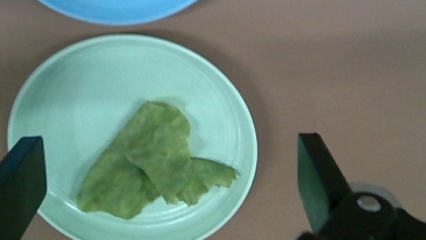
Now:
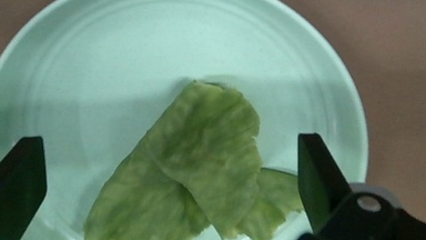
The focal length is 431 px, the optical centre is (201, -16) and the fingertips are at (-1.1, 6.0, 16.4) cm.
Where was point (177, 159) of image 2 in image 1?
[136, 151]
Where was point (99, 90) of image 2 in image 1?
[86, 107]
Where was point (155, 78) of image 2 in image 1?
[123, 99]
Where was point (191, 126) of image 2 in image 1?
[145, 130]
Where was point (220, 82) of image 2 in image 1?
[164, 102]
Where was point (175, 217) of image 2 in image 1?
[136, 189]
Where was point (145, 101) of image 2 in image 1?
[116, 114]
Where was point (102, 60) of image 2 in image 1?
[87, 88]
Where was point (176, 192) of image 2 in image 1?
[137, 173]
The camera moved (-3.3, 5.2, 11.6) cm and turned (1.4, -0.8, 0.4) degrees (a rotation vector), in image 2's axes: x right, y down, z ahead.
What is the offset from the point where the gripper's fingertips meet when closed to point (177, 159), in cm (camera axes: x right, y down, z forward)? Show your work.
In image 1: (136, 151)
Lens distortion: small
With the camera's turn undone = (136, 151) rotated by (-1.4, 0.8, -0.4) degrees = (143, 163)
Disparity in x = 143 - 177 = -34 px
Pixels from centre = 143 - 201 = -58 px
Depth = (focal length * move right - pixels from centre * move ahead) / disparity = (431 * (-3.3) - (-58) * 11.6) / (-34) = (-1422.3 - (-672.8)) / (-34) = -749.5 / (-34) = 22.0 cm
Right of the camera = (x - centre x) * depth / focal length = (177 - 201) * 22.0 / 431 = -1.2 cm
Down from the camera = (y - centre y) * depth / focal length = (159 - (-16)) * 22.0 / 431 = 8.9 cm
Offset = (right, down, depth) - fingertips = (-1.2, 8.9, 22.0) - (-1.1, 6.0, 16.4) = (-0.1, 2.9, 5.6) cm
Would closing now pinch that exact spot? no
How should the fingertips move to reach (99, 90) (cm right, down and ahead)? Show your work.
In image 1: (86, 107)
Lens distortion: small
With the camera's turn undone = (86, 107) rotated by (-1.4, 0.8, -0.4) degrees = (93, 119)
Disparity in y = 119 - 90 = 29 px
Pixels from centre = 119 - (-16) = 135 px
Depth = (focal length * move down - pixels from centre * move ahead) / disparity = (431 * 5.2 - 135 * 11.6) / 29 = (2241.2 - 1566) / 29 = 675.2 / 29 = 23.3 cm
Right of the camera = (x - centre x) * depth / focal length = (99 - 201) * 23.3 / 431 = -5.5 cm
Down from the camera = (y - centre y) * depth / focal length = (90 - (-16)) * 23.3 / 431 = 5.7 cm
Offset = (right, down, depth) - fingertips = (-5.5, 5.7, 23.3) - (-1.1, 6.0, 16.4) = (-4.4, -0.3, 6.9) cm
Would closing now pinch that exact spot? no
